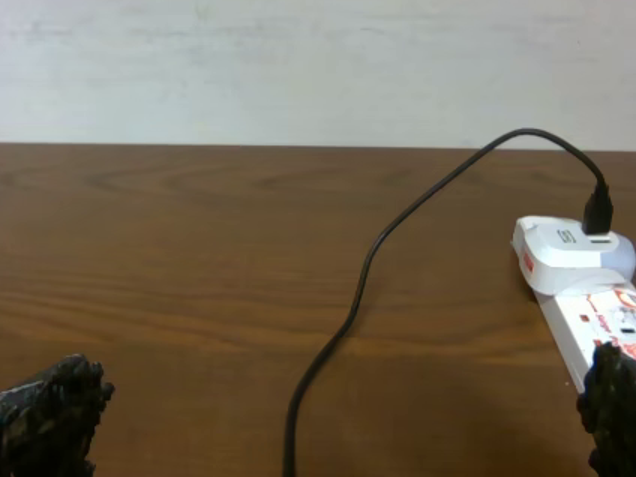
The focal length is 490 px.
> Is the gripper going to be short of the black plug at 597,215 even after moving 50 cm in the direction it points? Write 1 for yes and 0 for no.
0
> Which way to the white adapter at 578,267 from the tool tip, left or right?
Compared with the jaws, the white adapter at 578,267 is off to the right.
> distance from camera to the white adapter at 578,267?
The white adapter at 578,267 has a depth from the camera of 32.0 cm.
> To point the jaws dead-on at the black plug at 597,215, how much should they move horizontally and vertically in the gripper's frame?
To line the gripper up with the black plug at 597,215 in its own frame, it should move 17.7 cm right and 6.0 cm down.
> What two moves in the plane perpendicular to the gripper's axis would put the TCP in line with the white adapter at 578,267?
The in-plane displacement from the gripper axis to the white adapter at 578,267 amounts to 16.2 cm right and 9.0 cm down.
